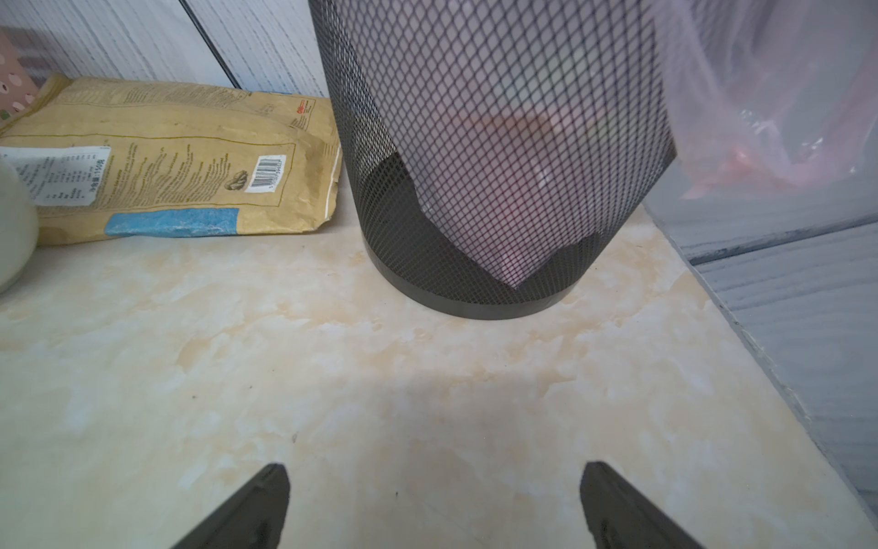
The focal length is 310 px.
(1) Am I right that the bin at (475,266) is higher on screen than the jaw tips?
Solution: yes
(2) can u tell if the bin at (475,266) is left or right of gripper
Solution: right
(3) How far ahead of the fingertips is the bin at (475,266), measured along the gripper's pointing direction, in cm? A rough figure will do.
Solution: 9
